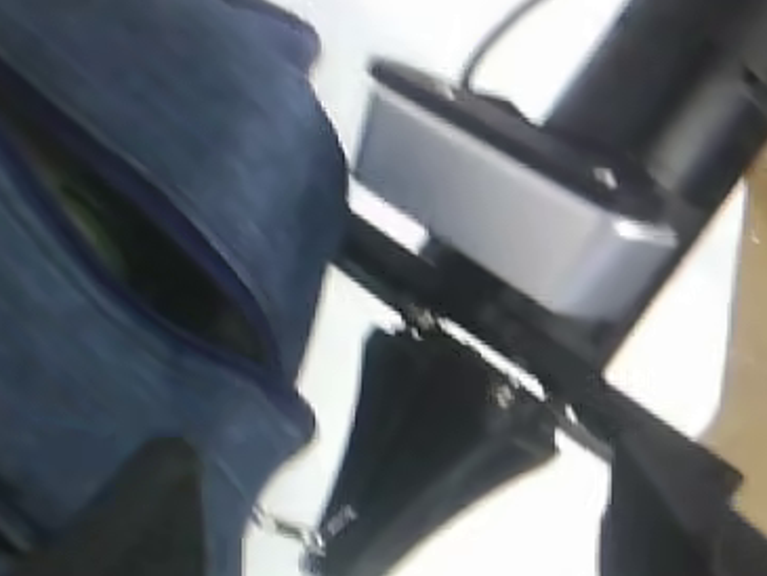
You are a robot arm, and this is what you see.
### Relative to where the hand is now, is the bag near column 32, row 175 left or right?
left

### How far should the end effector advance along its axis to be level with the bag near column 32, row 175?
3.3 inches

